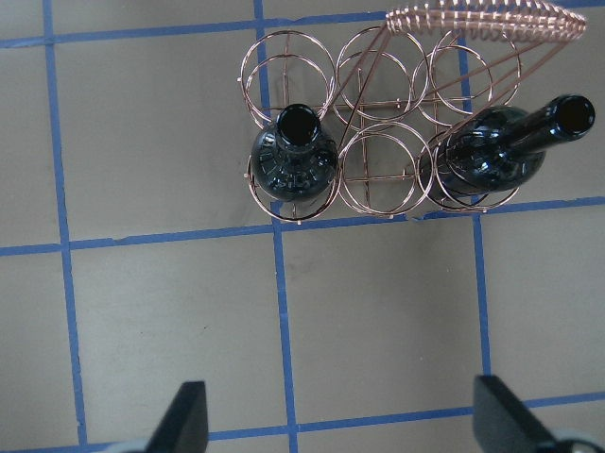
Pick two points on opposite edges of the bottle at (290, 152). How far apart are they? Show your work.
True span ≈ 6.7 cm
Edges: (265, 127), (325, 187)
Apparent span = sqrt((325 - 265)^2 + (187 - 127)^2) = 85 px
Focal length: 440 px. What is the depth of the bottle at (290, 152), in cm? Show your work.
Distance from the camera = focal length * true span / apparent span = 440 * 6.7 / 85 = 34.7 cm
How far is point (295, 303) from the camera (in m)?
0.514
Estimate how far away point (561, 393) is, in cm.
52.8
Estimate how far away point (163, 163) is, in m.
0.506
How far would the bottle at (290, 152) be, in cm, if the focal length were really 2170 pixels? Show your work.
Distance from the camera = focal length * true span / apparent span = 2170 * 6.7 / 85 = 171.0 cm
